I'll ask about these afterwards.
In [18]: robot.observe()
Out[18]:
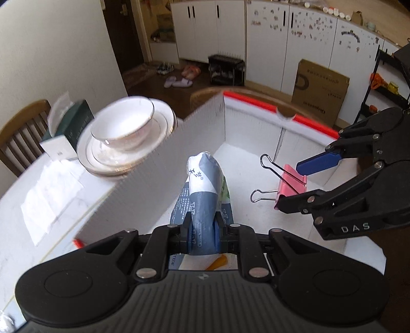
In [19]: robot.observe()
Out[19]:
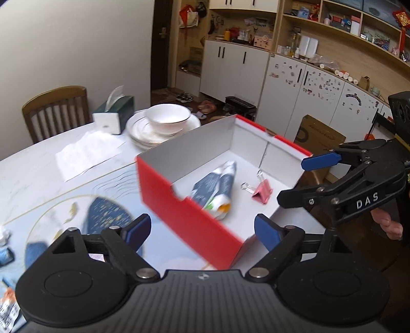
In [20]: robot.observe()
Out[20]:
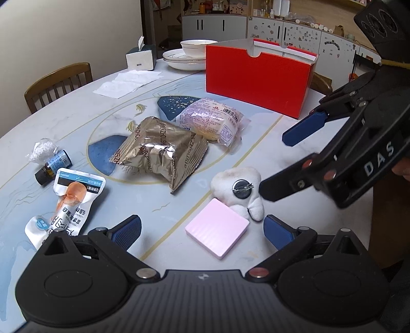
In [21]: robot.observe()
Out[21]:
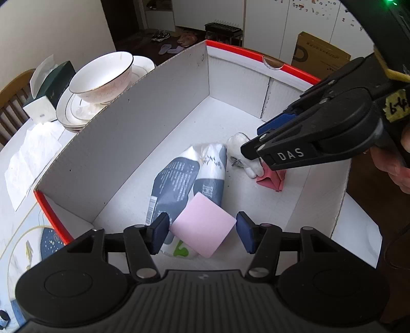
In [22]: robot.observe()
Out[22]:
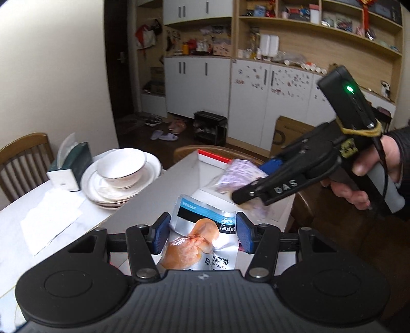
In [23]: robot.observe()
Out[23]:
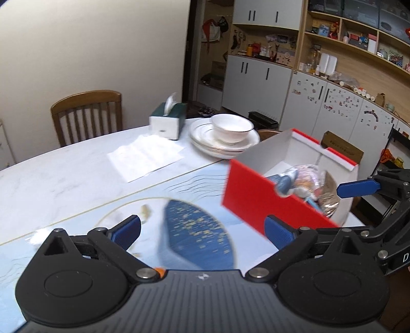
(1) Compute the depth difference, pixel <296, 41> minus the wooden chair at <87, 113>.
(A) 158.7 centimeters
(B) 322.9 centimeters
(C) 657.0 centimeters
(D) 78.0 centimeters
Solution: (D)
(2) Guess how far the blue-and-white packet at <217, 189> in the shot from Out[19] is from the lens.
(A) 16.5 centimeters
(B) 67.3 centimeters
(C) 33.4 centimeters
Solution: (C)
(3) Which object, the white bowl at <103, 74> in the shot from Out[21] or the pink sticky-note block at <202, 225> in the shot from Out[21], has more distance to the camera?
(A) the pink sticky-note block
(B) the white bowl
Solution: (B)
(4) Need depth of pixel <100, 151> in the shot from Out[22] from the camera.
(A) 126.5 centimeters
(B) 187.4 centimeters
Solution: (A)
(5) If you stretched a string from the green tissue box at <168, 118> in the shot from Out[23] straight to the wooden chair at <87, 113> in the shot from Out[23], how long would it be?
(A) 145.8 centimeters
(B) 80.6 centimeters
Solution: (B)
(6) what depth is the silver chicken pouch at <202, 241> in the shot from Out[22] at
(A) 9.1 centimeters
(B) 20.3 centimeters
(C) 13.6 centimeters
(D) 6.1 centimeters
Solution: (C)
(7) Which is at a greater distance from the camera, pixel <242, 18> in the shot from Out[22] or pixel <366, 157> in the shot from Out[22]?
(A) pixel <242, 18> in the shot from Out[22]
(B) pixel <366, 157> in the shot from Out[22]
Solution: (A)
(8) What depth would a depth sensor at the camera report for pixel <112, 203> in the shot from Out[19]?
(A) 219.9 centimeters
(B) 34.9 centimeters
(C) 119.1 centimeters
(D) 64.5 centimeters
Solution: (B)
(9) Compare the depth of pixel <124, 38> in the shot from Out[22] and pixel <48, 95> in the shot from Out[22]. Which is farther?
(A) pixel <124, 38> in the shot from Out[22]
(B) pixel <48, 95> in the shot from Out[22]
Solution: (A)
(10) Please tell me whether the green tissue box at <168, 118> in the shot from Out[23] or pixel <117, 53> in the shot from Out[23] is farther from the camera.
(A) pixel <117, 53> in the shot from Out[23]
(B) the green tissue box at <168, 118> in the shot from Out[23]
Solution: (A)
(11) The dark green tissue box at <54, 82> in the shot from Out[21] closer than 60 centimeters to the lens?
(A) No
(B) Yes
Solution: (B)
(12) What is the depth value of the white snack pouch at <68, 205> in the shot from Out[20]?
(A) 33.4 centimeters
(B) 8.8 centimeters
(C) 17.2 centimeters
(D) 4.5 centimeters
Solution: (C)
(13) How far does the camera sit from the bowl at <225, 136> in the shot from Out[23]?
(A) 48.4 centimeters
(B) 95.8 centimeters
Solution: (A)
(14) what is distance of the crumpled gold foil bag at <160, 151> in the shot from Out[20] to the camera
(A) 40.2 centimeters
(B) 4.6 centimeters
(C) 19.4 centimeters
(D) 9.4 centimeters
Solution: (C)
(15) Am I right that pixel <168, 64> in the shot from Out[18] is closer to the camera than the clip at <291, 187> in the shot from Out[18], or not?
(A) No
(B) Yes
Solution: (A)
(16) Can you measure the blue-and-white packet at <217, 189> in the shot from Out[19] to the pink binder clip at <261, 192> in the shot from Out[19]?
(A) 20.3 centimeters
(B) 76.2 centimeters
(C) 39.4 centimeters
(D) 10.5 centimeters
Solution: (D)
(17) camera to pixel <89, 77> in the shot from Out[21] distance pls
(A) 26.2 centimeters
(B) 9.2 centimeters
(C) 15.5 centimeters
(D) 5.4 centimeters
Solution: (A)
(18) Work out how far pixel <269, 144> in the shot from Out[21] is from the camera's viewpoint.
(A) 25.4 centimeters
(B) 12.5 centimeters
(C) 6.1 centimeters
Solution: (B)
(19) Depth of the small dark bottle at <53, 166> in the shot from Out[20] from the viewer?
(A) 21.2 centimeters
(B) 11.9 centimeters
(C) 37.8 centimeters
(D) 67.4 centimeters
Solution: (A)
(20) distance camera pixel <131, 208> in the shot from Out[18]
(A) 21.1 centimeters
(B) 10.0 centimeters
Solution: (A)
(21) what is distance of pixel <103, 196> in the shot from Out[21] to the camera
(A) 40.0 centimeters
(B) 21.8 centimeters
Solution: (B)
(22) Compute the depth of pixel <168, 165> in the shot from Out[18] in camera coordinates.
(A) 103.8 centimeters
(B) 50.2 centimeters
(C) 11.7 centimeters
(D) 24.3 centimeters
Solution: (D)
